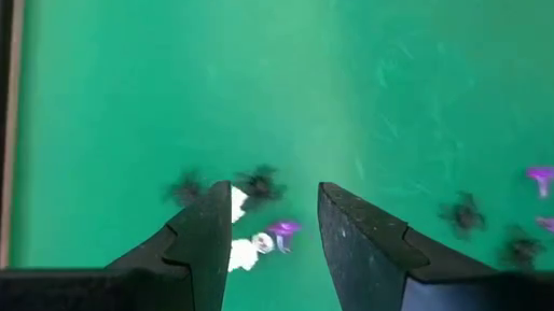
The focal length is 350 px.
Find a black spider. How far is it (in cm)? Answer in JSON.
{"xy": [462, 214], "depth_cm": 24.8}
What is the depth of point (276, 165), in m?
0.246
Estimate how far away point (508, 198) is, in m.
0.251
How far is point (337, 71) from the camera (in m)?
0.254
